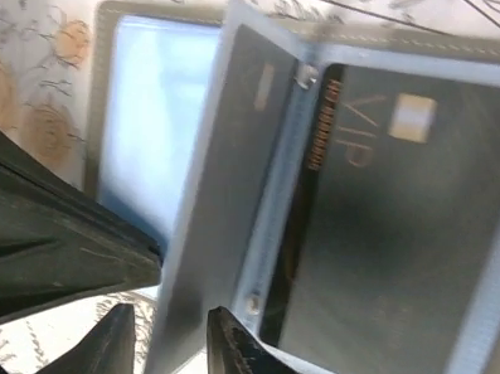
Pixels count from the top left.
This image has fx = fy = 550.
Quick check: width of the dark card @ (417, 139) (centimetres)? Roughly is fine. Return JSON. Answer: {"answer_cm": 5}
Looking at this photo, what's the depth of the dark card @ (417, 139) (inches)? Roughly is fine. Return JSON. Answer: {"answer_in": 5}
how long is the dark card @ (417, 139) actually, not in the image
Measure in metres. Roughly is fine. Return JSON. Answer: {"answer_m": 0.08}
